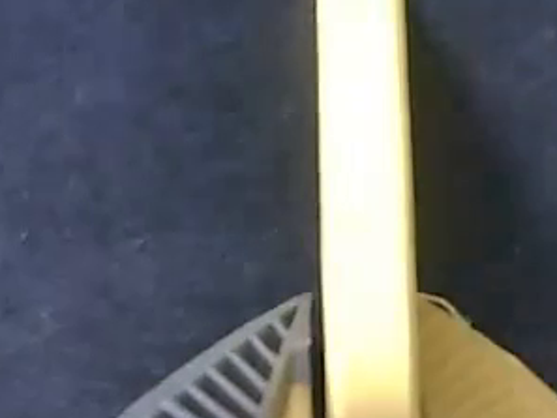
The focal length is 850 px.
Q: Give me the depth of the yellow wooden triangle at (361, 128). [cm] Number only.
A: 9.2
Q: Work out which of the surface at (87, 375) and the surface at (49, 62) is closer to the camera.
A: surface at (49, 62)
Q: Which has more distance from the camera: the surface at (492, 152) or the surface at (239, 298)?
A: surface at (239, 298)
